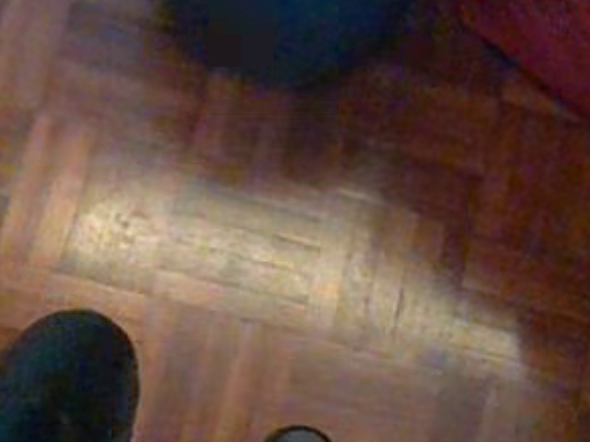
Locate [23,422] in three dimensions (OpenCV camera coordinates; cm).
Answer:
(-2.4, 1.8, 7.3)

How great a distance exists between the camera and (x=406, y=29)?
70.5 centimetres

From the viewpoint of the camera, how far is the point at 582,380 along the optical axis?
0.66m

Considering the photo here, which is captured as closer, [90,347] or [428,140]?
[90,347]

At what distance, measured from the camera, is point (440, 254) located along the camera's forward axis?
0.67m

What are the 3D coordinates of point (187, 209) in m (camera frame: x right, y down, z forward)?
(-0.083, -0.007, 0.656)

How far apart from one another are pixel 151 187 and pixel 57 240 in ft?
0.27

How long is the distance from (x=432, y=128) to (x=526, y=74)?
9.7cm

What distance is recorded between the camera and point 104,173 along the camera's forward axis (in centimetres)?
65.7

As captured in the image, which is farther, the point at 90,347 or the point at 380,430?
the point at 380,430

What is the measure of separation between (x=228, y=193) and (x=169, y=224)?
0.170ft

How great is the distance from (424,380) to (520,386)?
0.264 ft

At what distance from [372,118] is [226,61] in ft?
0.41

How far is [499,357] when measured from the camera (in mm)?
657

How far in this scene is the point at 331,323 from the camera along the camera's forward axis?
64.8 centimetres

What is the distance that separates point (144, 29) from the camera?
2.255ft

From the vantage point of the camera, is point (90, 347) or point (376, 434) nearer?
point (90, 347)

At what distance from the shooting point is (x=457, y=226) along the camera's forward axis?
0.68 metres

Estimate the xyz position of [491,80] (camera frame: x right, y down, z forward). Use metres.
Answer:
(0.166, -0.117, 0.706)

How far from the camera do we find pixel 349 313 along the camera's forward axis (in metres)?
0.65

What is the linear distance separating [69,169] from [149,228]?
75 mm
